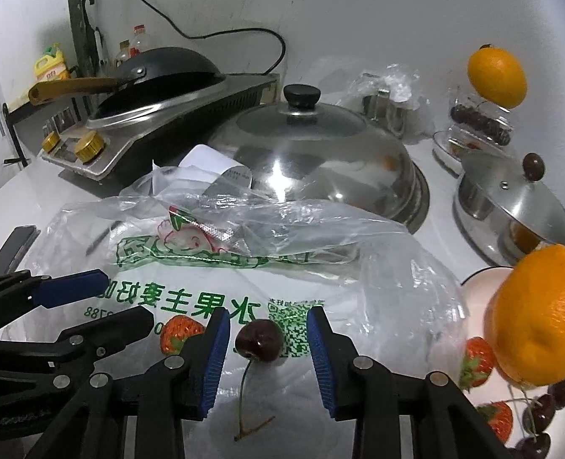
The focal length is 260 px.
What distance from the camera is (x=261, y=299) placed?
0.18 metres

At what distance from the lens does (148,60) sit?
0.37 metres

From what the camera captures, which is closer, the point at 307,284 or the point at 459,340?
the point at 459,340

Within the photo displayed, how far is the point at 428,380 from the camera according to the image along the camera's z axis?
65mm

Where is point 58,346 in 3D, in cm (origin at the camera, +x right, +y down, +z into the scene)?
(-9.2, 4.7, 6.9)

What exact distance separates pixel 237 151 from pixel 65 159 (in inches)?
10.69

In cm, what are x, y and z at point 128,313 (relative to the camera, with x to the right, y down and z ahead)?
(-7.7, 4.2, 10.9)

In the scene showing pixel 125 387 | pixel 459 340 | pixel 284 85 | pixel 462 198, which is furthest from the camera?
pixel 284 85

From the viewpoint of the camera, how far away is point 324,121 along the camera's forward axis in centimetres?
26.5

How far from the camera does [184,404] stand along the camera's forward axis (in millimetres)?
58

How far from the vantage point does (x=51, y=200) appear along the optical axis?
1.018 ft

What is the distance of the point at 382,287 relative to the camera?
0.433 ft

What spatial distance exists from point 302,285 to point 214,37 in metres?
0.65

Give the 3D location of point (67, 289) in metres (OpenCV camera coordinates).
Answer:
(-0.142, 0.038, 0.125)

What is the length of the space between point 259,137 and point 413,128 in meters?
0.33

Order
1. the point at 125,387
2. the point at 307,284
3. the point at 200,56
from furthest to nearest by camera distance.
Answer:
the point at 200,56, the point at 307,284, the point at 125,387

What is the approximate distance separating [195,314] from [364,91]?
0.38 meters

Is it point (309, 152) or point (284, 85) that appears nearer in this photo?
point (309, 152)

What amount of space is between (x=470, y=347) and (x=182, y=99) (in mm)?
411

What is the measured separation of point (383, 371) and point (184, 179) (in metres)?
0.18

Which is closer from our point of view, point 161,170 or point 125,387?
point 125,387

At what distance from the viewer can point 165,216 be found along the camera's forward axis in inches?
7.62

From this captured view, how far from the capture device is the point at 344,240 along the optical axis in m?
0.15
